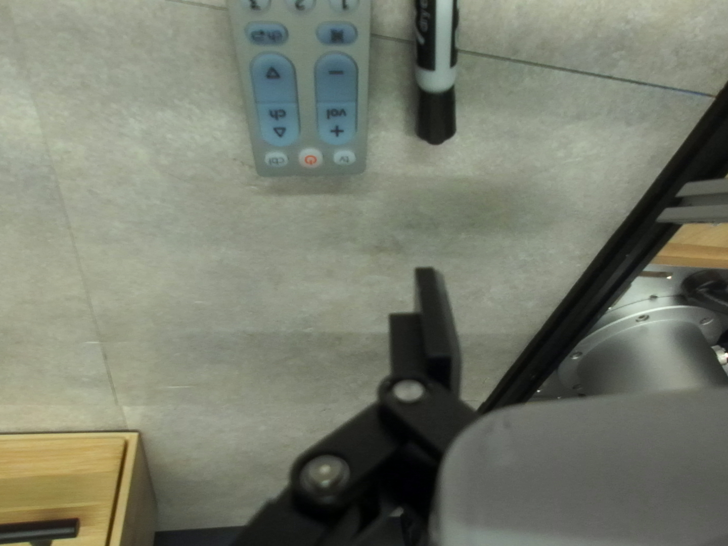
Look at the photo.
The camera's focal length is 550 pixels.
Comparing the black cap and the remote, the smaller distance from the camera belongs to the remote.
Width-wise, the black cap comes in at 0.6 in.
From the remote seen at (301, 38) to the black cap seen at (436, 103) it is 2.4 in.
